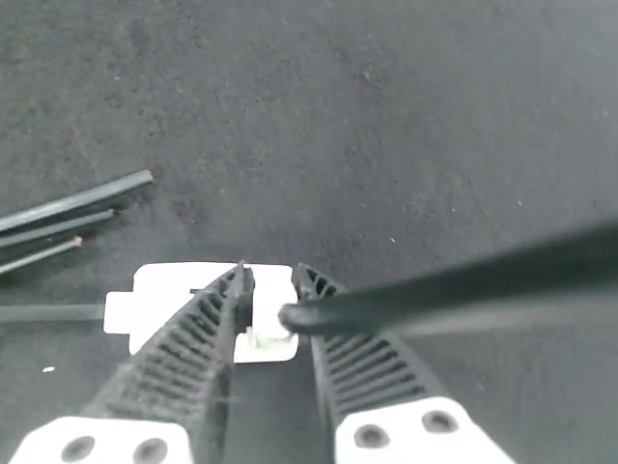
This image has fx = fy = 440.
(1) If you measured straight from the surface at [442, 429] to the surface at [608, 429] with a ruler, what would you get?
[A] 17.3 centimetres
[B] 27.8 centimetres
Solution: [A]
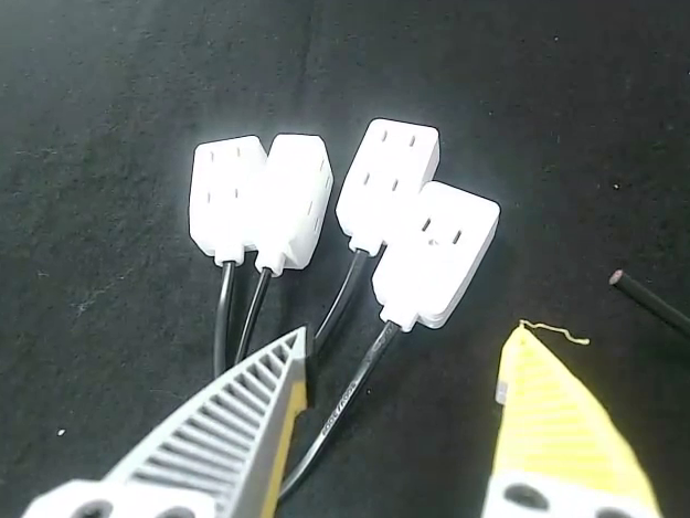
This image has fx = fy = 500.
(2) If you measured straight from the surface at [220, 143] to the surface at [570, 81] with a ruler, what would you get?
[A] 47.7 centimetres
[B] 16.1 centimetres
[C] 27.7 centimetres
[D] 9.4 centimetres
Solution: [B]
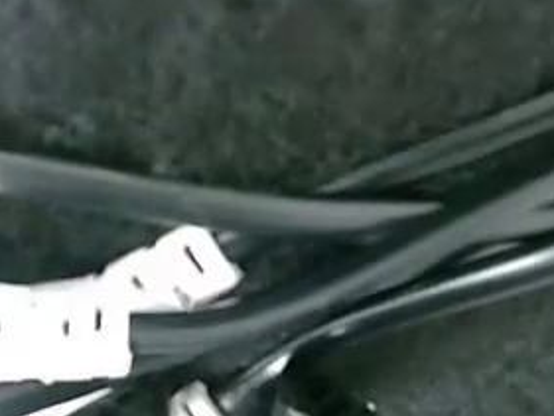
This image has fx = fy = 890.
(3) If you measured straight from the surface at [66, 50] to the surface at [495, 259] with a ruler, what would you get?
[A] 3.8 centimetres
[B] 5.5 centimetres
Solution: [B]
